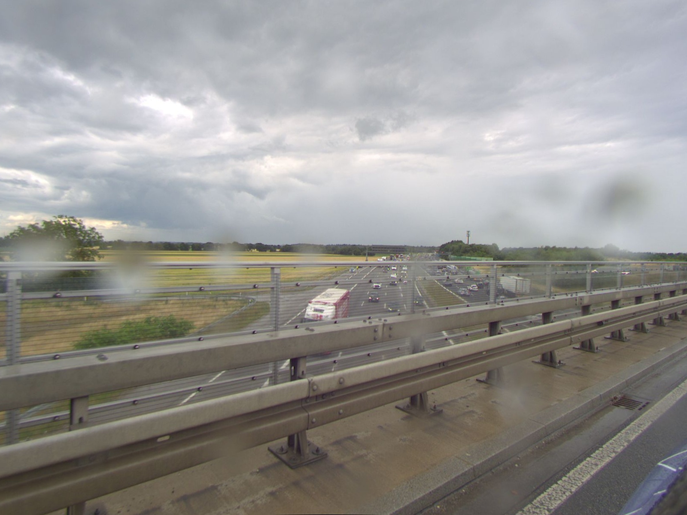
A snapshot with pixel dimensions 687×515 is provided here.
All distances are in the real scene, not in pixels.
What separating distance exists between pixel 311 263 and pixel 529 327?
511 cm

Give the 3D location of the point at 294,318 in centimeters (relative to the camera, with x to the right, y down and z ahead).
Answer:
(-615, 729, 5272)

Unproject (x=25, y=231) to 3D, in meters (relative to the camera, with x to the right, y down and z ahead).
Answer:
(-51.57, -3.99, 67.37)

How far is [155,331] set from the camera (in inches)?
1461

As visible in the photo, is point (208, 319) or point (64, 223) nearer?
point (208, 319)

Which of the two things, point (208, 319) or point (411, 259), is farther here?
point (208, 319)

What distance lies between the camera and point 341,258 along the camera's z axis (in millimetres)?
4506

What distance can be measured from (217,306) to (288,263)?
63582mm

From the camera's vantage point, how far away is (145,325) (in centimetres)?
3741

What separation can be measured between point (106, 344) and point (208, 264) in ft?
109

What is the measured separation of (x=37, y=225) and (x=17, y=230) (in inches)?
116

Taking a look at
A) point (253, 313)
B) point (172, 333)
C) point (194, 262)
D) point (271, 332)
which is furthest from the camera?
point (253, 313)

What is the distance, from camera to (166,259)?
3303mm

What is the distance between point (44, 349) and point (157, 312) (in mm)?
23957

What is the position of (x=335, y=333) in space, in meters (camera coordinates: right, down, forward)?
(-0.79, 6.72, 39.15)

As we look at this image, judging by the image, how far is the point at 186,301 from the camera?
220ft

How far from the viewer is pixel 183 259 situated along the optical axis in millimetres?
3375

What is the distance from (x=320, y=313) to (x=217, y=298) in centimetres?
3702

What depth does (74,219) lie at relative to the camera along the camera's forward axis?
72724mm

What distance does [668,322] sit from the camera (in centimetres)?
914

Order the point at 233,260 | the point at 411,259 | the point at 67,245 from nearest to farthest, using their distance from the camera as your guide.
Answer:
the point at 233,260 < the point at 411,259 < the point at 67,245

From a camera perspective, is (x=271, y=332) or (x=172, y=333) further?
(x=271, y=332)

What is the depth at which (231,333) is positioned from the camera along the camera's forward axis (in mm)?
43044
